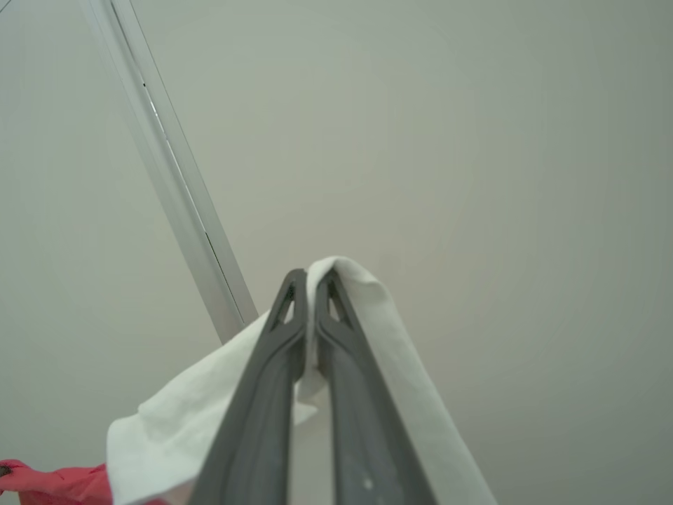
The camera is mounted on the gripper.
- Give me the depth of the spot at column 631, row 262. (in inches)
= 14.3
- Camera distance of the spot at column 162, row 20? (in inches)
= 17.2
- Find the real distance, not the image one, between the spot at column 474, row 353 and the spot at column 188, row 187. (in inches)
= 16.6
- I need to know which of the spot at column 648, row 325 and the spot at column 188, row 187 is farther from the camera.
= spot at column 188, row 187
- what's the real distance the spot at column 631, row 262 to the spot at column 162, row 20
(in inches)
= 24.4
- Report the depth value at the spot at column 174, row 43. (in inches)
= 17.2
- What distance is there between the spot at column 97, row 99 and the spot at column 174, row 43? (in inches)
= 5.9
